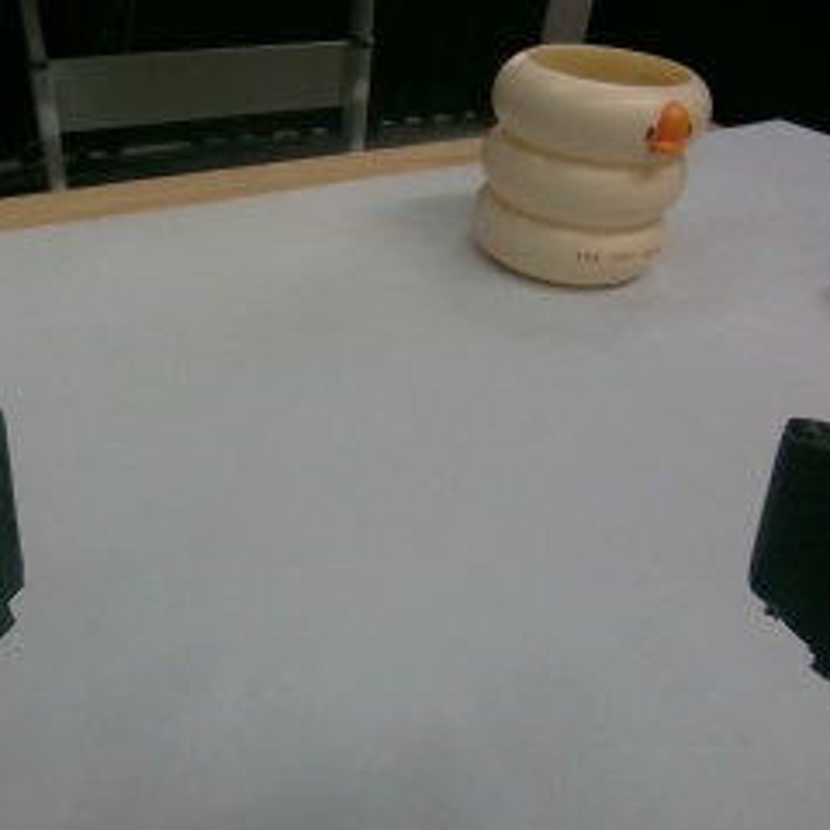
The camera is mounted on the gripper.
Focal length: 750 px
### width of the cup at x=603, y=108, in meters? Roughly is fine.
0.10 m.

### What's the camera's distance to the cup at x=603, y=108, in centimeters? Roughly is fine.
33 cm.

